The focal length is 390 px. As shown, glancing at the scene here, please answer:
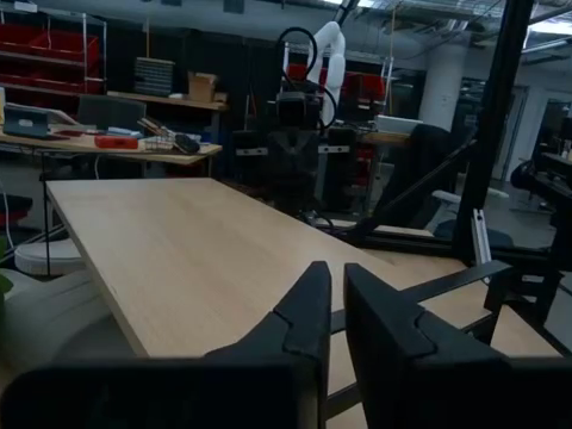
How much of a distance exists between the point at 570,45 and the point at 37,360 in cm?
540.3

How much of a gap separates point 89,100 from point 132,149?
1.048 meters

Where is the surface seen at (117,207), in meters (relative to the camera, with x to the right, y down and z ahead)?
(-0.158, -0.006, 0.367)

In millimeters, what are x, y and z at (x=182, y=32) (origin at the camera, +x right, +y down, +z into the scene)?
(-1162, -2056, 4415)

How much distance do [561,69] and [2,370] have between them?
17.499 ft

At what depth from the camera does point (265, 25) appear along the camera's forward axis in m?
4.377

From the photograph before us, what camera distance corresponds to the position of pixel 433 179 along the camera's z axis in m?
0.744

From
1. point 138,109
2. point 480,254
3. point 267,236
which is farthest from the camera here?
point 138,109

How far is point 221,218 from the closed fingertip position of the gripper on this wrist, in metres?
0.276

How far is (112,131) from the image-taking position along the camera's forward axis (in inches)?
96.05

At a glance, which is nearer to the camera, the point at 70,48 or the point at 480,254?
the point at 480,254

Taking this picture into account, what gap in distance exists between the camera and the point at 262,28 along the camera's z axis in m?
4.382

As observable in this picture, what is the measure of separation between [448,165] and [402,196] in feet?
0.349

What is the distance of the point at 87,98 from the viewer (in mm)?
2810

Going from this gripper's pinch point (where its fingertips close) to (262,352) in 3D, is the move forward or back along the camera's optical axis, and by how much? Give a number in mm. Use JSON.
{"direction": "back", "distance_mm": 49}

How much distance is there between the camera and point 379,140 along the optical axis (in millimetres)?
2382

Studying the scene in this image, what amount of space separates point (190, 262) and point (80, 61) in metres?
4.716

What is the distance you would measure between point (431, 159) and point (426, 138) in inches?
4.54

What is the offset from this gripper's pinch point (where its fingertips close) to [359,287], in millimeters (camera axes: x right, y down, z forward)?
(2, -3, -22)

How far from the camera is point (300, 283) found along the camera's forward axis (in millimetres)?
90

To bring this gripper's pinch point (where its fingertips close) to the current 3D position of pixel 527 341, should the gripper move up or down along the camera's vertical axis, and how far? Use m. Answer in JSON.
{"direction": "down", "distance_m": 0.151}

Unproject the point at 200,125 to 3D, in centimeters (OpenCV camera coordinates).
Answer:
(-95.5, -99.9, 440.0)

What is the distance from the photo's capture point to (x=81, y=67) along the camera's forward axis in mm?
4171

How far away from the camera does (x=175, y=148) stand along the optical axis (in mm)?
2194

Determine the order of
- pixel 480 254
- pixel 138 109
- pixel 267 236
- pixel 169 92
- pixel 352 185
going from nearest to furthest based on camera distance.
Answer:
pixel 267 236 → pixel 480 254 → pixel 138 109 → pixel 352 185 → pixel 169 92

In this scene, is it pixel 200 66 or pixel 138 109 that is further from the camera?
pixel 200 66

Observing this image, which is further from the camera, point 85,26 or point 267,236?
point 85,26
